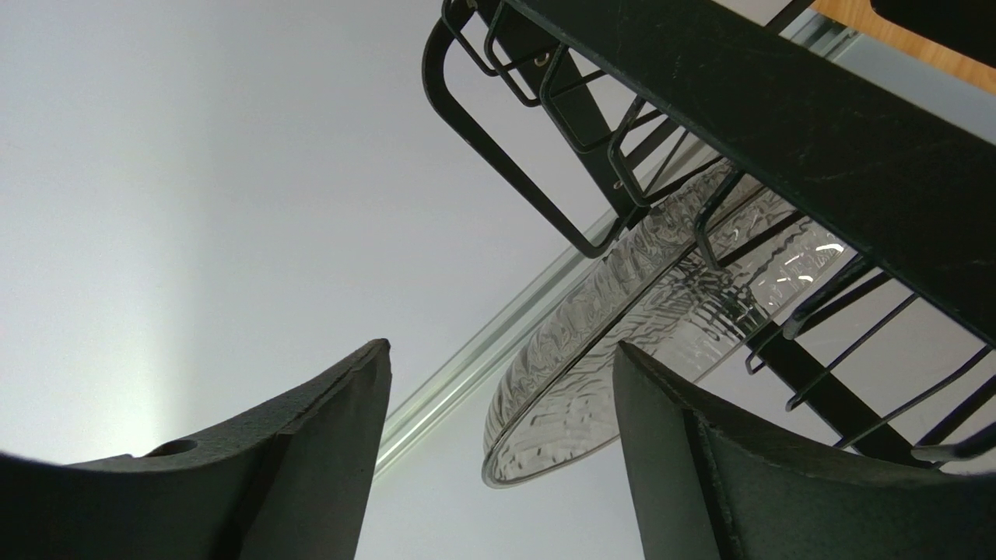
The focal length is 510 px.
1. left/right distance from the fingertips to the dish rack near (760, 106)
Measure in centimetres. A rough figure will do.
Best guess: 4 cm to the right.
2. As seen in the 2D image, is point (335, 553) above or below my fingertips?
Point (335, 553) appears below the fingertips in the 2D image.
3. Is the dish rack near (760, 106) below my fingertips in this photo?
No.
